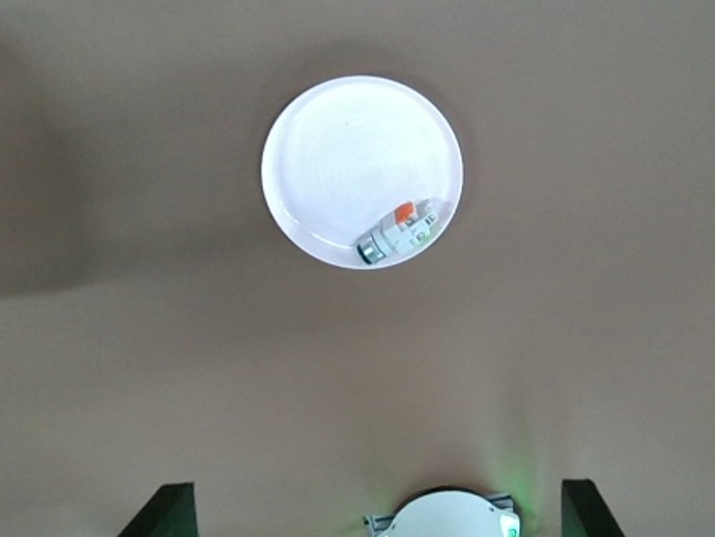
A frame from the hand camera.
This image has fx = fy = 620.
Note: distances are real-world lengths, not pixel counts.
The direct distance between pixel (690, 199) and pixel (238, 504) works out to 627 mm.
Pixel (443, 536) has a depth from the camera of 712 mm.
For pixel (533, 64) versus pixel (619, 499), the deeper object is pixel (619, 499).
